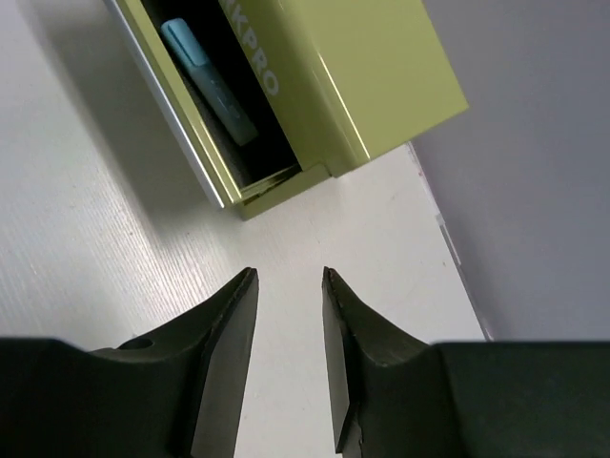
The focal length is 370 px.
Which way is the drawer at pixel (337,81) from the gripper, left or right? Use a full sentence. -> With the gripper as reference, the drawer sits to the right.
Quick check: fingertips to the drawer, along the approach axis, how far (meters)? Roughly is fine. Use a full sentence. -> Only counting the approach direction, the drawer is forward of the fingertip plane by 0.15 metres.
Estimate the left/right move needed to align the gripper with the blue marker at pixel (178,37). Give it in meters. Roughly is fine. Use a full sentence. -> In the left-right direction, the blue marker is displaced from the claw by 0.10 metres left.
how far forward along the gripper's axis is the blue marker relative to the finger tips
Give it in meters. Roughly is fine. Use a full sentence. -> The remaining forward travel before the fingers are even with the blue marker is 0.24 metres.
